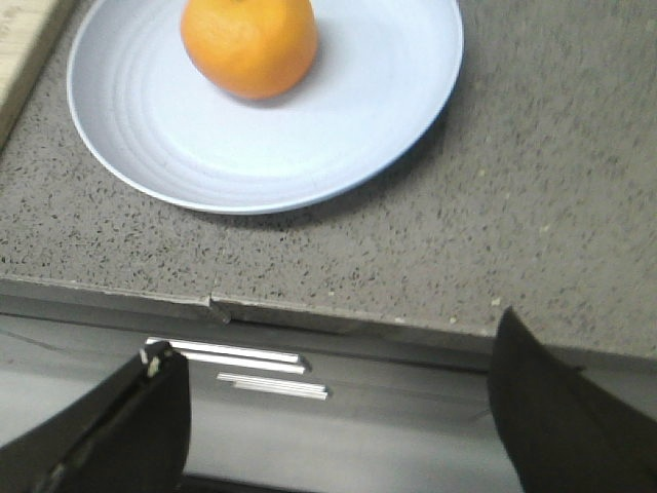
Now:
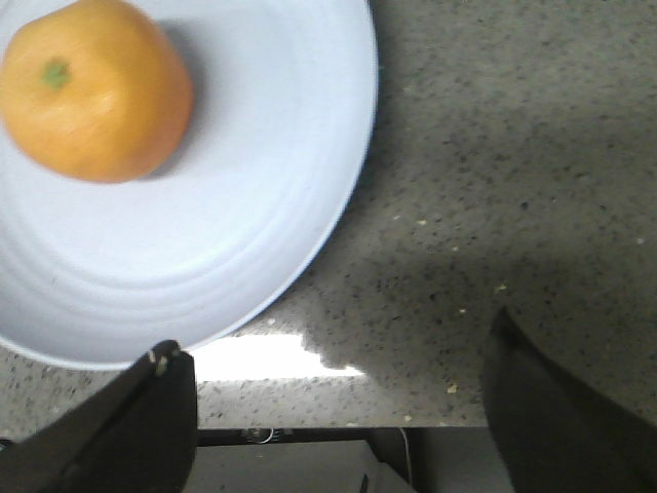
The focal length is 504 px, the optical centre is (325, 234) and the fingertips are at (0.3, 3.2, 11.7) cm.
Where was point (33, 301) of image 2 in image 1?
[145, 170]
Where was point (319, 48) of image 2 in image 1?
[415, 43]
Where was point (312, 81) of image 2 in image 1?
[405, 64]
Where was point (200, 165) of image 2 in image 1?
[305, 106]
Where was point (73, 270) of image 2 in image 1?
[183, 160]
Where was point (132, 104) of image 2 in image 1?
[286, 24]
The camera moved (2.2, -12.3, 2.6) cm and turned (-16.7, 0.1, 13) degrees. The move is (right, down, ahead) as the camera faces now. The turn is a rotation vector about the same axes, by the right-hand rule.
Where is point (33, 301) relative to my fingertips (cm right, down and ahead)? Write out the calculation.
In image 1: (145, 170)
Lens distortion: small
Corrected for the turn = (145, 170) rotated by (16.7, -0.1, -13) degrees = (103, 59)
Disparity in y = 59 − 301 = -242 px
Pixels from centre = 59 − 234 = -175 px
Depth = (focal length × move down − pixels from centre × move ahead) / disparity = (504 × (-12.3) − (-175) × 2.6) / (-242) = (-6199.2 − (-455)) / (-242) = -5744.2 / (-242) = 23.7 cm
Right of the camera = (x − centre x) × depth / focal length = (33 − 325) × 23.7 / 504 = -13.7 cm
Down from the camera = (y − centre y) × depth / focal length = (301 − 234) × 23.7 / 504 = 3.2 cm
Offset = (right, down, depth) − fingertips = (-13.7, 3.2, 23.7) − (0.3, 3.2, 11.7) = (-14.0, 0.0, 12.0) cm
Between the fingers? no
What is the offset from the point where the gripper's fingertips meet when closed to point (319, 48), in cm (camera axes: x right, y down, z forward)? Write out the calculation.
In image 1: (415, 43)
Lens distortion: small
Corrected for the turn = (415, 43) rotated by (16.7, -0.1, -13) degrees = (358, -171)
Disparity in y = -171 − 48 = -219 px
Pixels from centre = -171 − 234 = -405 px
Depth = (focal length × move down − pixels from centre × move ahead) / disparity = (504 × (-12.3) − (-405) × 2.6) / (-219) = (-6199.2 − (-1053)) / (-219) = -5146.2 / (-219) = 23.5 cm
Right of the camera = (x − centre x) × depth / focal length = (319 − 325) × 23.5 / 504 = -0.3 cm
Down from the camera = (y − centre y) × depth / focal length = (48 − 234) × 23.5 / 504 = -8.7 cm
Offset = (right, down, depth) − fingertips = (-0.3, -8.7, 23.5) − (0.3, 3.2, 11.7) = (-0.6, -11.9, 11.8) cm
Between the fingers? no
